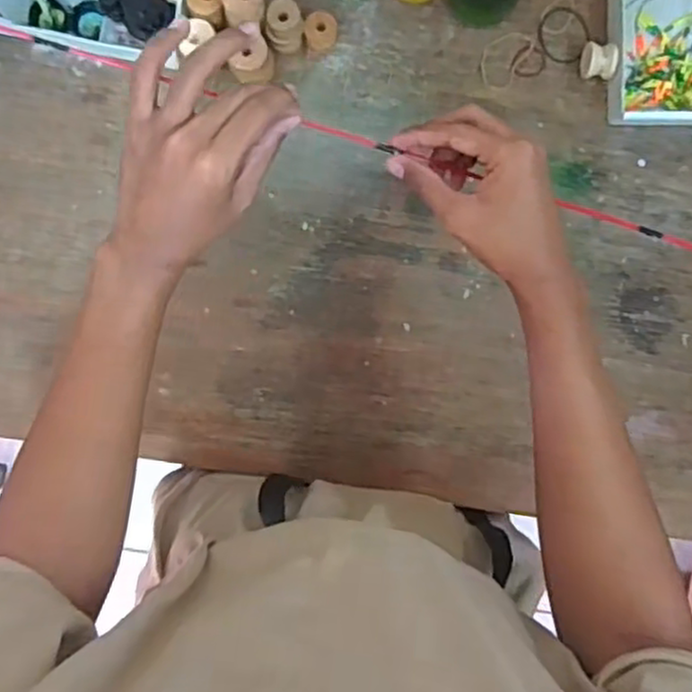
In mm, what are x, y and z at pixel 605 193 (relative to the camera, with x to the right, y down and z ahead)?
(232, -139, 638)

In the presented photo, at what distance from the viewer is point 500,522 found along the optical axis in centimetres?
64.1

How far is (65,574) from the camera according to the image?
39.2 cm

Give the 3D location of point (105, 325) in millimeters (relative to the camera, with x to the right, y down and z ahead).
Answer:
(-141, -14, 416)

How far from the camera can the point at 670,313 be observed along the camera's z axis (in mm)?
639

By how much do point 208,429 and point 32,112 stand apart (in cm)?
32.3

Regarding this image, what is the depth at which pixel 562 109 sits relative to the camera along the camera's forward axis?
0.633 metres

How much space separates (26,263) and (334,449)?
0.320 metres

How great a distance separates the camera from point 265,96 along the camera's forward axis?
0.404m

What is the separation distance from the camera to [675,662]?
1.185 ft

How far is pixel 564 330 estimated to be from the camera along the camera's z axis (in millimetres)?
429

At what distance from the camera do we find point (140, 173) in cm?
41.1

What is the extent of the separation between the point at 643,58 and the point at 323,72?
0.285 meters

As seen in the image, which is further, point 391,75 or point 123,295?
point 391,75

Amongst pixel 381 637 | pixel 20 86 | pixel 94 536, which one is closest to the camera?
pixel 381 637

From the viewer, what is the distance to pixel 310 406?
631mm

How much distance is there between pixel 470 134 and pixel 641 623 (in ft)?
0.967

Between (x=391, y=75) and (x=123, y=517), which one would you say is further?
(x=391, y=75)

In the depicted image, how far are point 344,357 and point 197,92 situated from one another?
293 millimetres

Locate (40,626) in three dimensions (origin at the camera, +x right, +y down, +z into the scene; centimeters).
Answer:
(-13.5, 12.2, 32.0)

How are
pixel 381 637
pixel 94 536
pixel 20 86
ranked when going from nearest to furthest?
pixel 381 637
pixel 94 536
pixel 20 86

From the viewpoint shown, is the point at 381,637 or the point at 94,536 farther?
the point at 94,536

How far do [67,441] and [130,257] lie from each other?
0.364 ft
